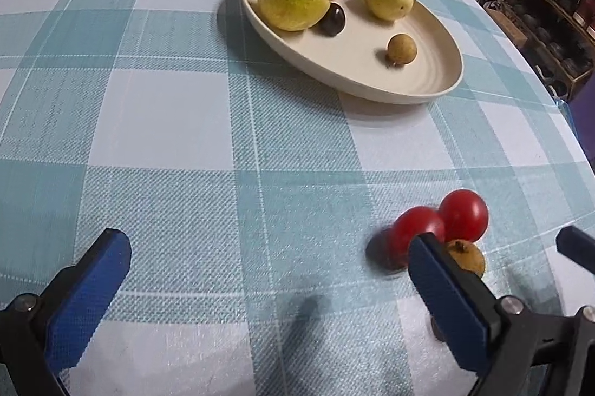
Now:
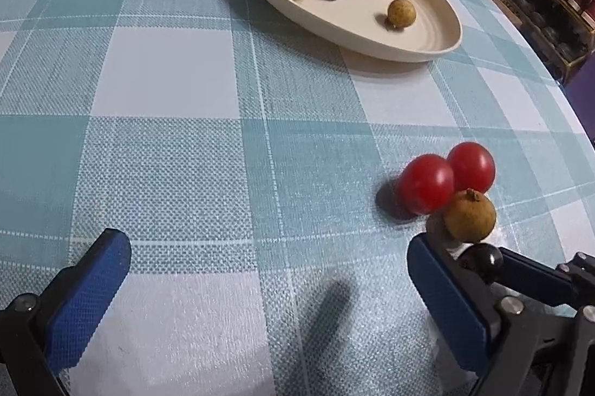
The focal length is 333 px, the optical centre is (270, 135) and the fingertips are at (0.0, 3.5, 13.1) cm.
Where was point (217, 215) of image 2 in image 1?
[210, 268]
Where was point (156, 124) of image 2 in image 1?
[151, 175]
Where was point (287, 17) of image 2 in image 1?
[285, 59]
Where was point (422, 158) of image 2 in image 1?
[413, 211]
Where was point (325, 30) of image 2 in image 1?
[322, 74]
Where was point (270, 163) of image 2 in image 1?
[262, 216]
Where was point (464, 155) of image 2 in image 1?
[456, 204]
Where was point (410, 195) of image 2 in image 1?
[399, 247]
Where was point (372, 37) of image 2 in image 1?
[370, 81]
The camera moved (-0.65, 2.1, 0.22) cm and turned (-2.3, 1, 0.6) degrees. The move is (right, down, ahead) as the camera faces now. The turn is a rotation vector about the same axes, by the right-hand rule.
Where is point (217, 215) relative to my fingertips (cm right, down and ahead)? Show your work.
In image 1: (210, 268)
Lens distortion: too large to triangulate
Depth ≈ 14.5 cm
Right of the camera = (x − centre x) × depth ÷ focal length = (217 − 270) × 14.5 ÷ 333 = -2.3 cm
Down from the camera = (y − centre y) × depth ÷ focal length = (215 − 135) × 14.5 ÷ 333 = 3.5 cm
From the fingertips = (right, down, depth) − fingertips = (-2.3, 3.5, 14.5) − (0.0, 3.5, 13.1) = (-2.3, 0.0, 1.4) cm
Would the fingertips close on that exact spot? maybe
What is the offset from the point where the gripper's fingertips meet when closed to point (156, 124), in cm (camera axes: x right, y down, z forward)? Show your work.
In image 1: (151, 175)
Lens distortion: too large to triangulate
Depth ≈ 16.4 cm
Right of the camera ≈ -5.9 cm
Down from the camera ≈ -0.6 cm
From the fingertips = (right, down, depth) − fingertips = (-5.9, -0.6, 16.4) − (0.0, 3.5, 13.1) = (-5.9, -4.1, 3.3) cm
Would the fingertips close on that exact spot? no
